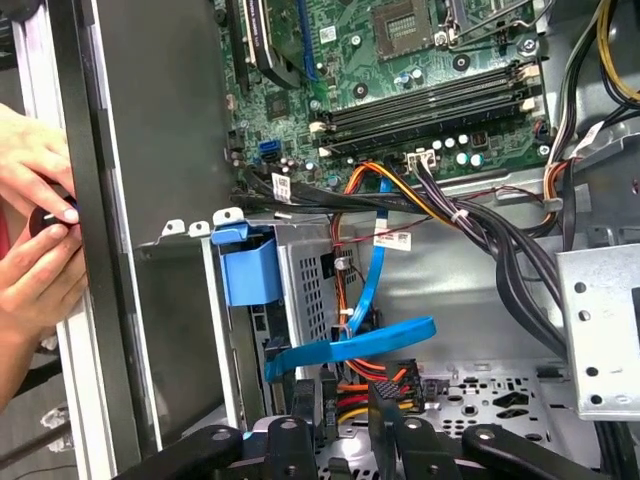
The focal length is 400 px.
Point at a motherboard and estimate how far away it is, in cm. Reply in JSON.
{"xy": [338, 84], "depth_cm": 31.8}
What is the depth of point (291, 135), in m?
0.334
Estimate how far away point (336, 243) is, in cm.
26.5
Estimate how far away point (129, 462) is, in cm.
20.5
